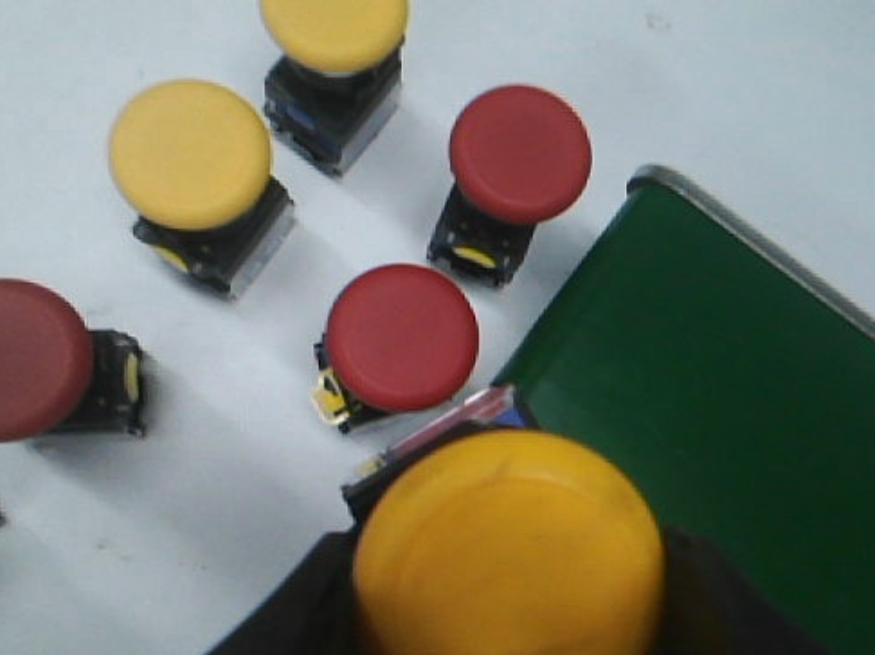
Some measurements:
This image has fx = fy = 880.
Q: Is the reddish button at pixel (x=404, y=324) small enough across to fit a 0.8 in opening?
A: Nope
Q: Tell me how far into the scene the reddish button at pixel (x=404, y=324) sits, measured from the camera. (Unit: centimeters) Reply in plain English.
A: The range from the camera to the reddish button at pixel (x=404, y=324) is 21.9 cm.
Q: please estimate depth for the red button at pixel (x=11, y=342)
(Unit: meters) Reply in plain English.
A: Along the camera's viewing axis, the red button at pixel (x=11, y=342) is 0.202 m out.
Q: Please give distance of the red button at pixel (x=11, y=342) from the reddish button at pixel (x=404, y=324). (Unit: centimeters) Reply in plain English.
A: The segment joining the red button at pixel (x=11, y=342) and the reddish button at pixel (x=404, y=324) has a length of 8.9 cm.
